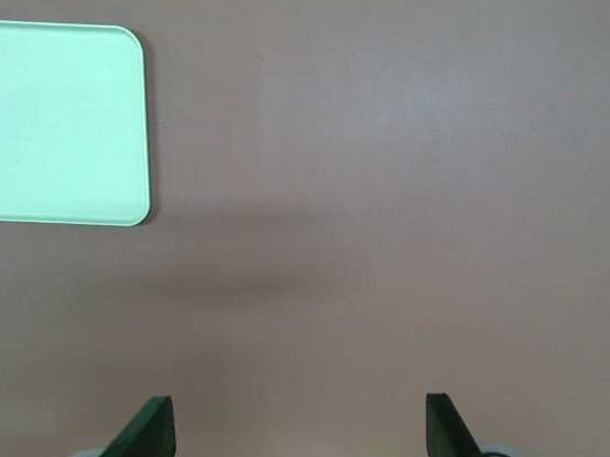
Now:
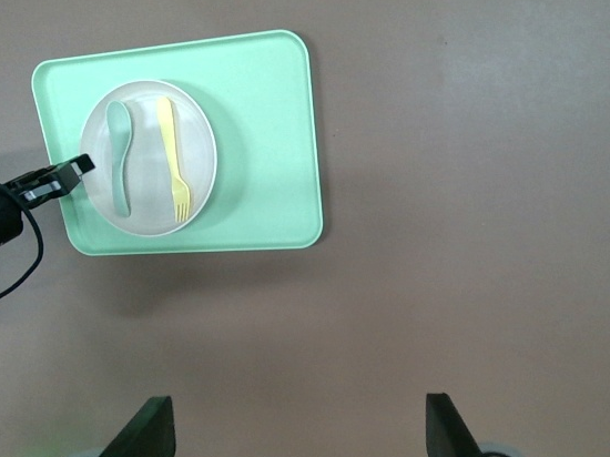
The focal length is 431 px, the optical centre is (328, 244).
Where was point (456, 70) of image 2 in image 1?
[270, 83]
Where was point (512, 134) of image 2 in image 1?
[315, 143]
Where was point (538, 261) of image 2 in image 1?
[334, 253]
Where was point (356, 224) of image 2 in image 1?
[181, 209]
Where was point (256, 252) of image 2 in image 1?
[87, 227]
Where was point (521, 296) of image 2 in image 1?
[321, 284]
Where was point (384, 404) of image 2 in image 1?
[201, 378]
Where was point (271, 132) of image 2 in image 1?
[106, 117]
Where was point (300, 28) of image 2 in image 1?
[137, 27]
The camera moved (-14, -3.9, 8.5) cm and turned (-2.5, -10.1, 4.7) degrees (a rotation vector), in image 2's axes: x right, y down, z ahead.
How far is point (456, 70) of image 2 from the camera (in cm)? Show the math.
Match in image 1: (270, 83)
Lens distortion: small
Without the rotation = (270, 83) rotated by (2.5, 10.1, -4.7) degrees = (332, 65)
Shift in x = 332 − 456 = -124 px
Pixels from centre = 332 − 328 = 4 px
Depth = (focal length × move right − pixels from centre × move ahead) ÷ shift = (431 × (-14) − 4 × 8.5) ÷ (-124) = (-6034 − 34) ÷ (-124) = -6068 ÷ (-124) = 48.9 cm
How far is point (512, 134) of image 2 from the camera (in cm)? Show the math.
Match in image 1: (315, 143)
Lens distortion: small
Without the rotation = (315, 143) rotated by (2.5, 10.1, -4.7) degrees = (382, 120)
Shift in x = 382 − 512 = -130 px
Pixels from centre = 382 − 328 = 54 px
Depth = (focal length × move right − pixels from centre × move ahead) ÷ shift = (431 × (-14) − 54 × 8.5) ÷ (-130) = (-6034 − 459) ÷ (-130) = -6493 ÷ (-130) = 49.9 cm
